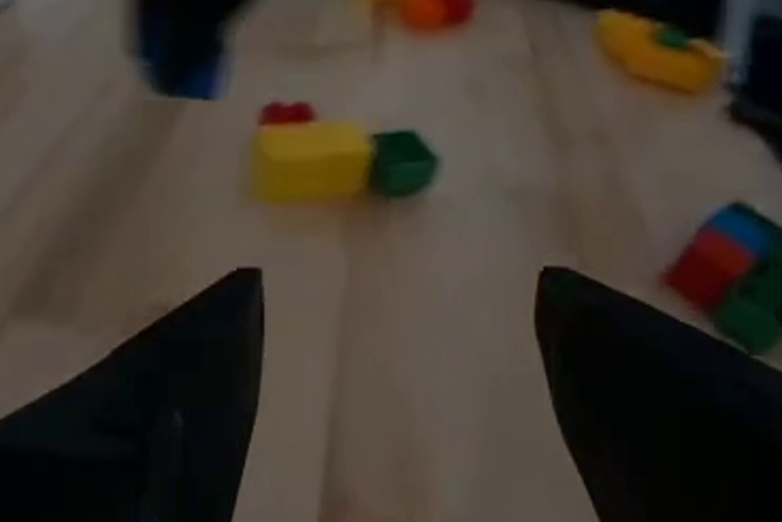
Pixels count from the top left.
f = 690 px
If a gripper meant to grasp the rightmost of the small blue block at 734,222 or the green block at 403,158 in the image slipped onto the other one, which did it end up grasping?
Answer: the green block
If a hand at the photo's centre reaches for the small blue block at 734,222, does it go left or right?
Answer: right
